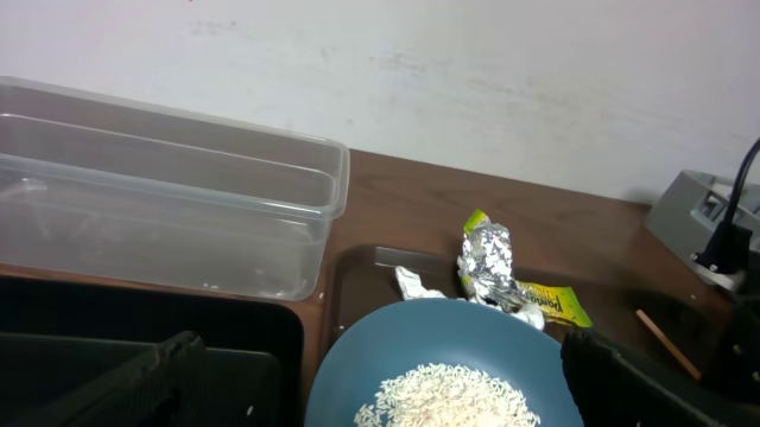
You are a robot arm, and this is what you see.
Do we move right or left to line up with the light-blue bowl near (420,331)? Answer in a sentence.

To line up with the light-blue bowl near (420,331), the gripper must shift right.

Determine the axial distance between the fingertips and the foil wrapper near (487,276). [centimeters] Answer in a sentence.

Along where the gripper points, the separation between its tips and the foil wrapper near (487,276) is 22.6 centimeters.

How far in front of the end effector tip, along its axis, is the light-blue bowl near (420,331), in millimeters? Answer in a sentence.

Only counting the approach direction, the light-blue bowl near (420,331) is forward of the fingertip plane by 148 millimeters.

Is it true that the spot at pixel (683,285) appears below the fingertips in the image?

No.

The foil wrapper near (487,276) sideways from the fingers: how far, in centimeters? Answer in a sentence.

Lining my fingers up with the foil wrapper near (487,276) takes a sideways move of 9.7 centimeters right.

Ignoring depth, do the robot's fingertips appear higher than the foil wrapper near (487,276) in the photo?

No.

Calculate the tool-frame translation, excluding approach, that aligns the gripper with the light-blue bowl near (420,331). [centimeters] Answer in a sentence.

The alignment correction needed for the light-blue bowl near (420,331) in the gripper frame is 2.8 centimeters right and 13.1 centimeters down.

